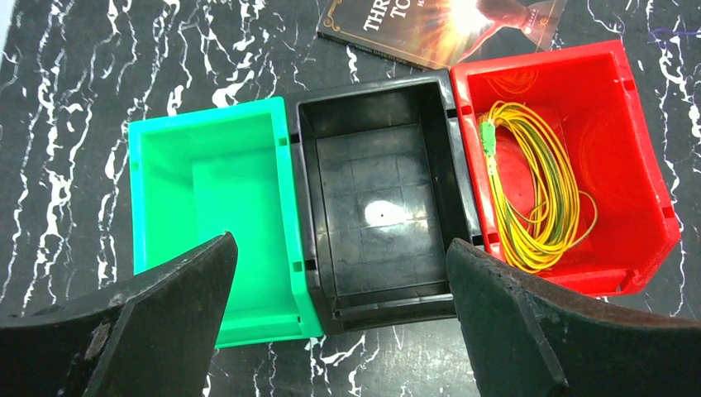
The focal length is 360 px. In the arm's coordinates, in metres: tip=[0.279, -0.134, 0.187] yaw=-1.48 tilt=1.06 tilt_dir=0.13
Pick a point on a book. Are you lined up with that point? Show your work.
Book: pixel (429, 33)
Where the gripper would land if it went straight down: (354, 255)
Gap right in the picture ≈ 0.072 m
Gap up in the picture ≈ 0.205 m
Picture right, in the arm's axes = (cos(yaw), sin(yaw)) = (cos(-1.48), sin(-1.48)) = (0.091, -0.996)
Picture up, in the arm's axes = (-sin(yaw), cos(yaw)) = (0.996, 0.091)
Move = gap right × picture right + gap up × picture up = 0.072 × (0.091, -0.996) + 0.205 × (0.996, 0.091) = (0.211, -0.053) m
Target = tip + move = (0.279, -0.134) + (0.211, -0.053) = (0.490, -0.187) m
Length of the move = √(0.211² + (-0.053)²) = 0.218 m
Lined up (within 0.02 m)? 0.218 ≥ 0.02, so no
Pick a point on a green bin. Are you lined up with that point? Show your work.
Green bin: pixel (210, 157)
Where the gripper would land if it went straight down: (354, 255)
Gap right in the picture ≈ -0.135 m
Gap up in the picture ≈ 0.092 m
Picture right, in the arm's axes = (cos(yaw), sin(yaw)) = (cos(-1.48), sin(-1.48)) = (0.091, -0.996)
Picture up, in the arm's axes = (-sin(yaw), cos(yaw)) = (0.996, 0.091)
Move = gap right × picture right + gap up × picture up = -0.135 × (0.091, -0.996) + 0.092 × (0.996, 0.091) = (0.079, 0.143) m
Target = tip + move = (0.279, -0.134) + (0.079, 0.143) = (0.358, 0.009) m
Length of the move = √(0.079² + 0.143²) = 0.163 m
Lined up (within 0.02 m)? 0.163 ≥ 0.02, so no
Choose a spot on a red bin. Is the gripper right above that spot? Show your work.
Red bin: pixel (573, 83)
Where the gripper would land if it went straight down: (354, 255)
Gap right in the picture ≈ 0.173 m
Gap up in the picture ≈ 0.131 m
Picture right, in the arm's axes = (cos(yaw), sin(yaw)) = (cos(-1.48), sin(-1.48)) = (0.091, -0.996)
Picture up, in the arm's axes = (-sin(yaw), cos(yaw)) = (0.996, 0.091)
Move = gap right × picture right + gap up × picture up = 0.173 × (0.091, -0.996) + 0.131 × (0.996, 0.091) = (0.146, -0.160) m
Target = tip + move = (0.279, -0.134) + (0.146, -0.160) = (0.425, -0.294) m
Length of the move = √(0.146² + (-0.160)²) = 0.217 m
Lined up (within 0.02 m)? 0.217 ≥ 0.02, so no
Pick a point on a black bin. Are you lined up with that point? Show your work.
Black bin: pixel (385, 198)
Where the gripper would land if it went straight down: (354, 255)
Gap right in the picture ≈ 0.029 m
Gap up in the picture ≈ 0.052 m
Picture right, in the arm's axes = (cos(yaw), sin(yaw)) = (cos(-1.48), sin(-1.48)) = (0.091, -0.996)
Picture up, in the arm's axes = (-sin(yaw), cos(yaw)) = (0.996, 0.091)
Move = gap right × picture right + gap up × picture up = 0.029 × (0.091, -0.996) + 0.052 × (0.996, 0.091) = (0.054, -0.024) m
Target = tip + move = (0.279, -0.134) + (0.054, -0.024) = (0.333, -0.158) m
Length of the move = √(0.054² + (-0.024)²) = 0.059 m
Lined up (within 0.02 m)? 0.059 ≥ 0.02, so no
